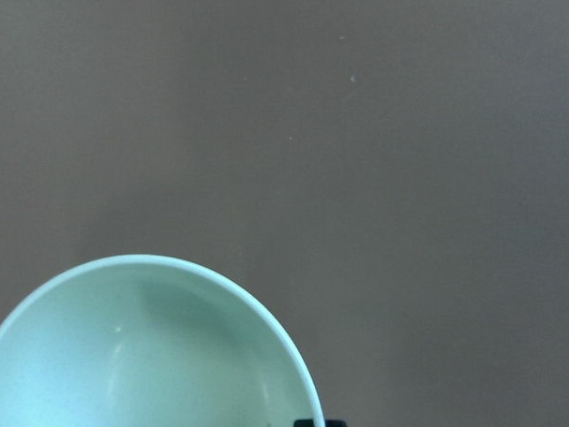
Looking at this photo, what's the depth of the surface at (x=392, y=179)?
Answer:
210 millimetres
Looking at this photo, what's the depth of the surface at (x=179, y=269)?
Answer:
188 millimetres
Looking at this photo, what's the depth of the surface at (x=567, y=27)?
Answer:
187 millimetres
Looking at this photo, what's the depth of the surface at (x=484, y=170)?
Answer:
197 millimetres
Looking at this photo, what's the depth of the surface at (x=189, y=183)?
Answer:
243 millimetres
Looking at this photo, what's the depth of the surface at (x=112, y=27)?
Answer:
258 millimetres
